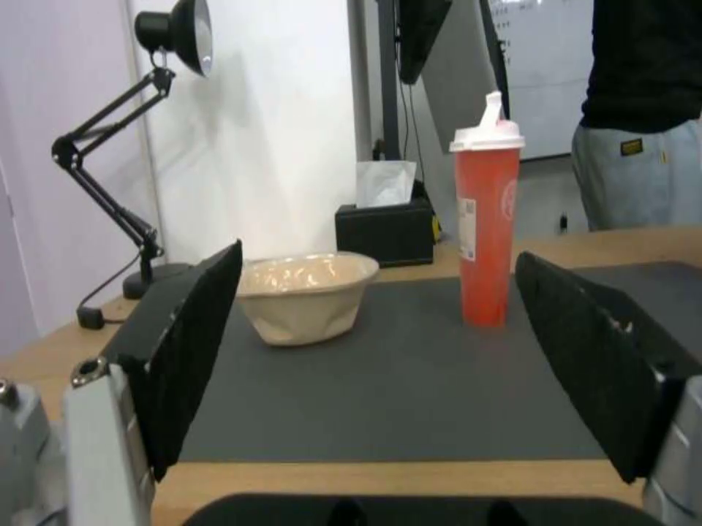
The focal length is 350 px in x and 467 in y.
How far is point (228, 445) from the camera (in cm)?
32.2
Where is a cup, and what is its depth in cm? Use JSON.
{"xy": [486, 148], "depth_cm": 40.0}
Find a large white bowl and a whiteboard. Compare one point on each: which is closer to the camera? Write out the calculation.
Large white bowl: at (298, 300), depth ≈ 42.8 cm
Whiteboard: at (547, 33), depth ≈ 239.1 cm
Compare the depths: 42.8 < 239.1
Closer to the camera: large white bowl
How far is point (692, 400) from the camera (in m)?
0.071
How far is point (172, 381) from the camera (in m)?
0.087
